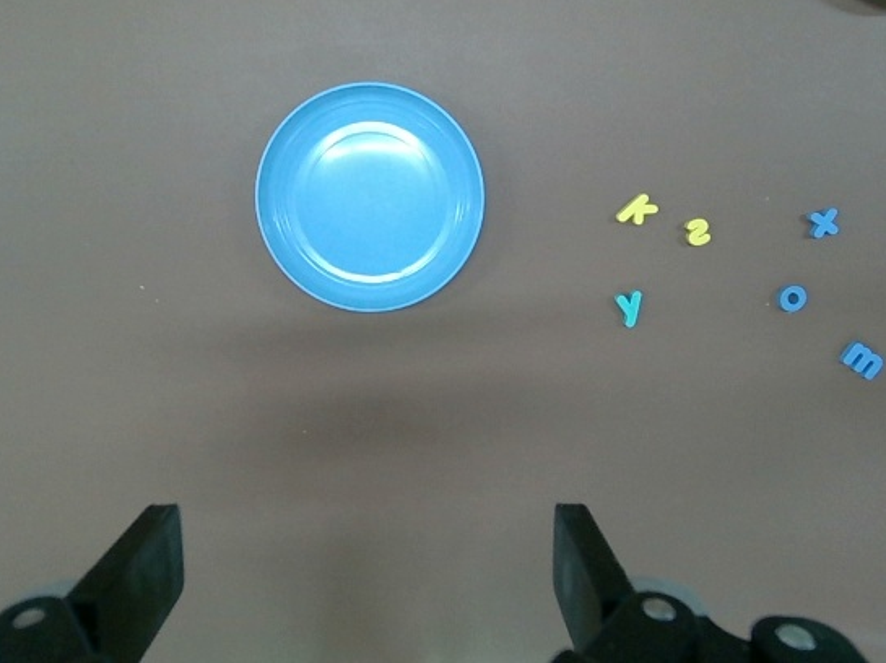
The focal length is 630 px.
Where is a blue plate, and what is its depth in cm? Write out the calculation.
Location: (369, 184)
Endpoints: (369, 83), (369, 311)
Span in pixels = 311 − 83 = 228 px
Physical span ≈ 19.7 cm
Depth = focal length × physical span / span in pixels = 630 × 19.7 / 228 = 54.4 cm
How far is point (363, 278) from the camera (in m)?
0.571
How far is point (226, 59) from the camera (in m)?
0.545
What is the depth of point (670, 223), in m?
0.579
